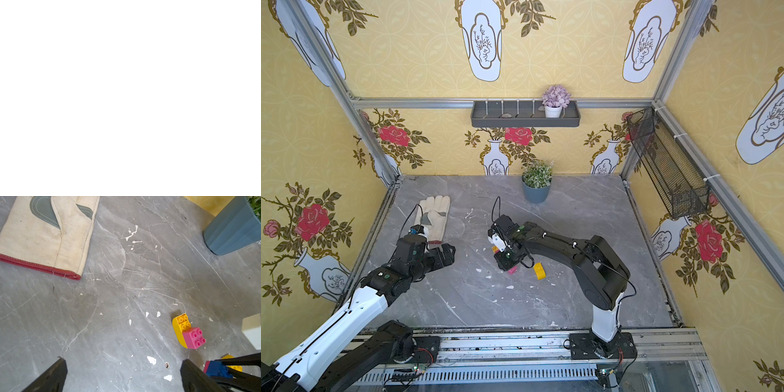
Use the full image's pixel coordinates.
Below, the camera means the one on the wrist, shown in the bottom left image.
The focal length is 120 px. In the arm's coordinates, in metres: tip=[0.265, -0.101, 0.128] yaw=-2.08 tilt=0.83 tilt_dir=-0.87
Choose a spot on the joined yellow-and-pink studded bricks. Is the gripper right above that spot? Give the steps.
Joined yellow-and-pink studded bricks: at (188, 332)
Spot straight below the gripper: (96, 350)
Offset right in the image ≈ 0.176 m
Offset up in the image ≈ 0.029 m
Image right, in the arm's axes = (cos(yaw), sin(yaw)) = (cos(-2.08), sin(-2.08)) = (-0.487, -0.873)
Image up, in the arm's axes = (-sin(yaw), cos(yaw)) = (0.873, -0.487)
Move = offset right * image right + offset up * image up = 0.176 * (-0.487, -0.873) + 0.029 * (0.873, -0.487) = (-0.060, -0.168) m
Target = tip + move = (0.265, -0.101) + (-0.060, -0.168) = (0.205, -0.269) m
Length of the move = sqrt((-0.060)^2 + (-0.168)^2) = 0.178 m
Lined up (within 0.02 m)? 0.178 >= 0.02, so no
